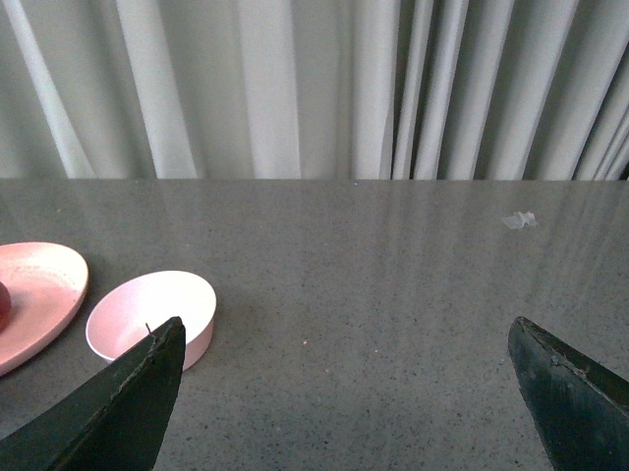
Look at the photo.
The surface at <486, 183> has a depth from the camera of 71.9 centimeters.
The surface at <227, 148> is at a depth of 73.9 centimeters.
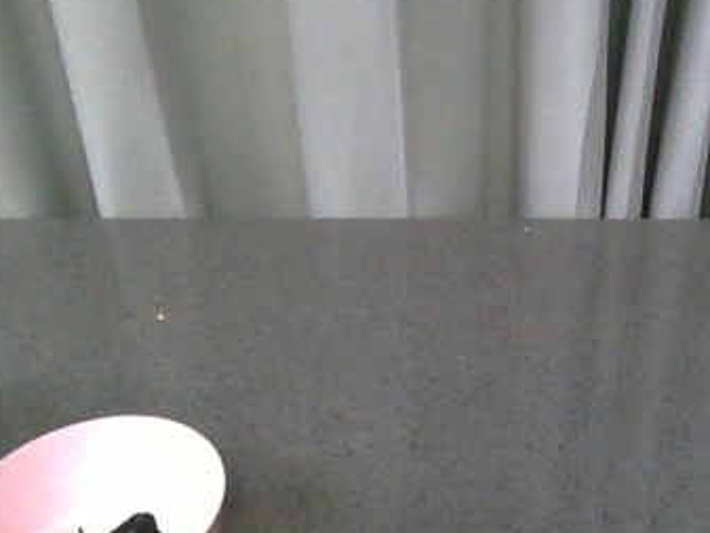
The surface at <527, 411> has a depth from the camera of 48.4 centimeters.
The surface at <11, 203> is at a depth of 79.8 centimeters.
